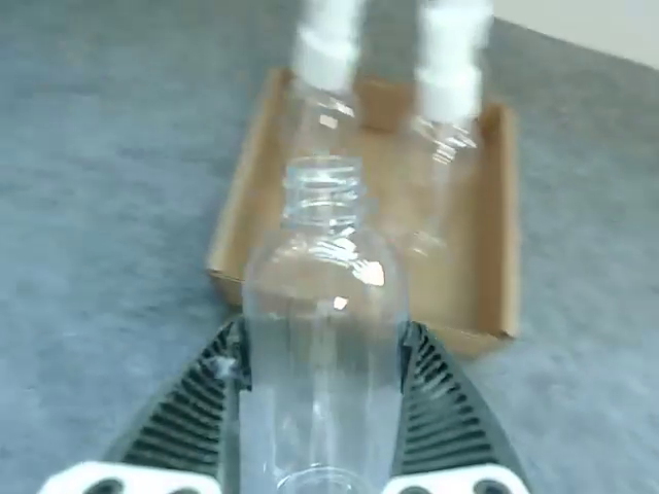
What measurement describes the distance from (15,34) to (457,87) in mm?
363

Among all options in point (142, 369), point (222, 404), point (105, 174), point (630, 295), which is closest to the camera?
point (222, 404)

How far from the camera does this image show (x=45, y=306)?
26.1 cm

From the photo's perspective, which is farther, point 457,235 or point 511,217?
point 457,235

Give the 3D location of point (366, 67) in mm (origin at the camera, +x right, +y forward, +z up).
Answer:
(20, 363, 141)

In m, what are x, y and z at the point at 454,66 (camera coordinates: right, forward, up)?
(0.044, 0.179, 0.070)

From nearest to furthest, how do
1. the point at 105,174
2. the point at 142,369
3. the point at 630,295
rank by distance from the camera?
the point at 142,369 < the point at 630,295 < the point at 105,174

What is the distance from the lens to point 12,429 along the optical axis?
231mm

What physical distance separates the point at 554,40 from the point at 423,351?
373mm

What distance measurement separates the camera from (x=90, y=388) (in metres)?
0.24

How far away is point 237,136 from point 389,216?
4.76 inches

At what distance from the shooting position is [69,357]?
0.816 feet

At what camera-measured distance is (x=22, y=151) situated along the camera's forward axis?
1.012ft

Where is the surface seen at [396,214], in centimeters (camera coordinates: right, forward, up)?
(3.6, 29.9, 2.1)

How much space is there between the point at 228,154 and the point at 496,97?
205 millimetres

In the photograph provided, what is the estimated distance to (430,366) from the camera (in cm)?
10.5

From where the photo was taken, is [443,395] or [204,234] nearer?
[443,395]

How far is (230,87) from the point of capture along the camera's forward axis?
34.4cm

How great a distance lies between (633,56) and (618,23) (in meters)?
0.03

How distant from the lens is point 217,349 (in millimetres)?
110

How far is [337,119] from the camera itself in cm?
21.8

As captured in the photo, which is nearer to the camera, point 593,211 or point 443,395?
point 443,395

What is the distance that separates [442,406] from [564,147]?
0.30 m
